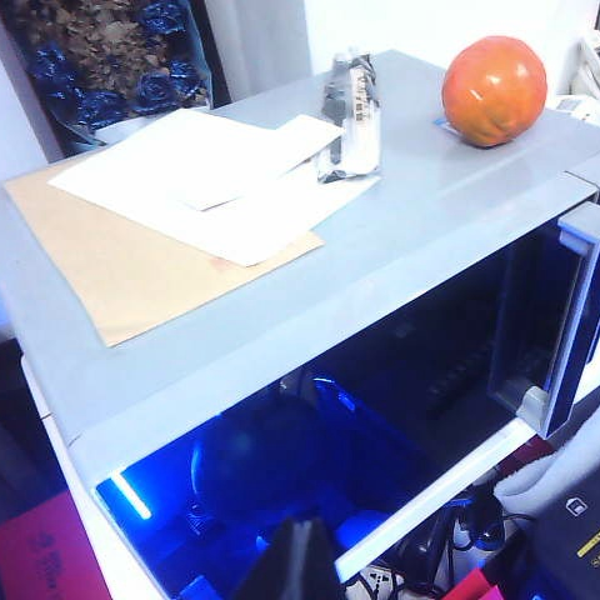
- fingertip approach distance the brown sheet at (135,276): 0.25 m.
- the brown sheet at (135,276) L/R of the gripper: Left.
- the foil packet at (353,119) distance along gripper axis: 0.42 m.
